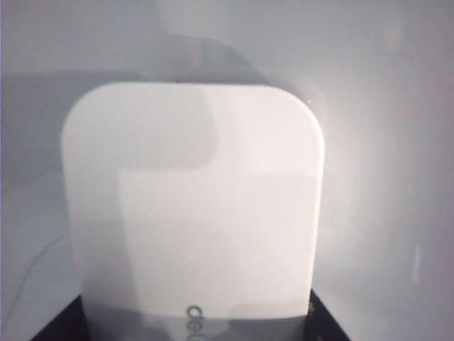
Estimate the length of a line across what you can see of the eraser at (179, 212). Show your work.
True size ≈ 6.2 cm
Edge pixels: (69, 212), (318, 212)
Apparent size = 318 - 69 = 249 px
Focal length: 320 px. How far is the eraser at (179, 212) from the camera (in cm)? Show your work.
Depth = focal length · true size / apparent size = 320 · 6.2 / 249 = 8.0 cm
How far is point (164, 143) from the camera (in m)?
0.076
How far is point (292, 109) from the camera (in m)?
0.076
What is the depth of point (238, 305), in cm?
8.6
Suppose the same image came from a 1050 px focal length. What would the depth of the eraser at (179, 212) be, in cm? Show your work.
Depth = focal length · true size / apparent size = 1050 · 6.2 / 249 = 26.1 cm
